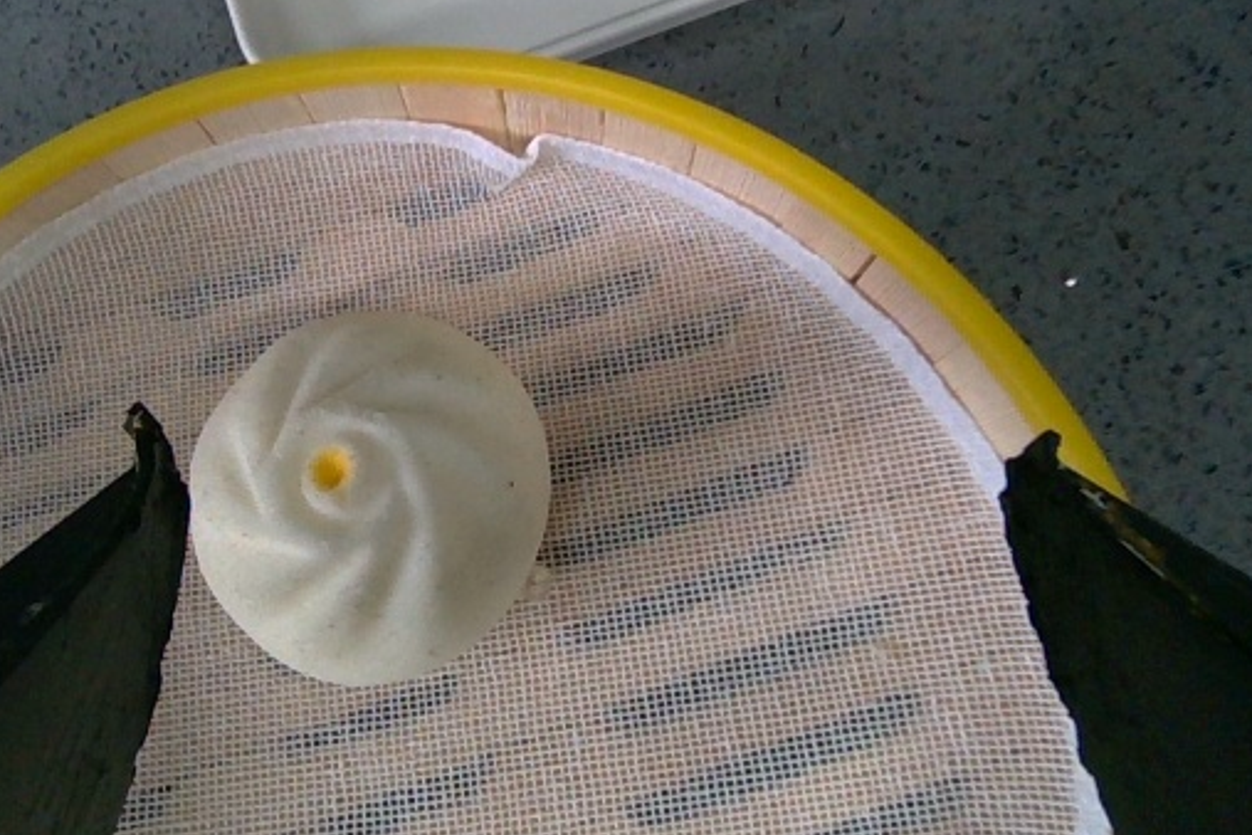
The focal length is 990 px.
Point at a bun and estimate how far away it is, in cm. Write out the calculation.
Position in the image: (366, 502)
Edge pixels: (242, 627), (502, 367)
Apparent size = √((502 − 242)² + (627 − 367)²) = 368 px
Actual size ≈ 5.6 cm
Distance = focal length × actual size ÷ apparent size = 990 × 5.6 ÷ 368 = 15.1 cm
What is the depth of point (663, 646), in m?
0.164
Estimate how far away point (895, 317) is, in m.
0.155
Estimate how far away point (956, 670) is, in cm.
15.5
